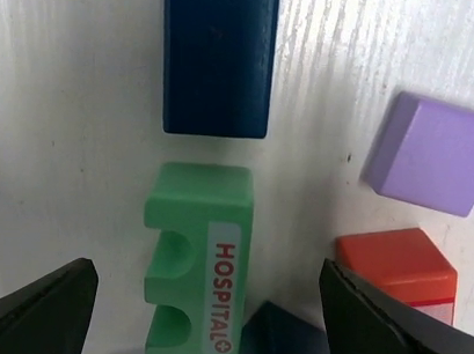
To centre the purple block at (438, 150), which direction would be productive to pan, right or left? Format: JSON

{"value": "right"}

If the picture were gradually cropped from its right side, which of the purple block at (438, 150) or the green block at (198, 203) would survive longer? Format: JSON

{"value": "the green block"}

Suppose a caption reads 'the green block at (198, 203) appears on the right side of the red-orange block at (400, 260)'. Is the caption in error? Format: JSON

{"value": "yes"}

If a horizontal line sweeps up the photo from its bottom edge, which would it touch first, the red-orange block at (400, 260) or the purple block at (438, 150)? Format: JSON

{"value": "the red-orange block"}

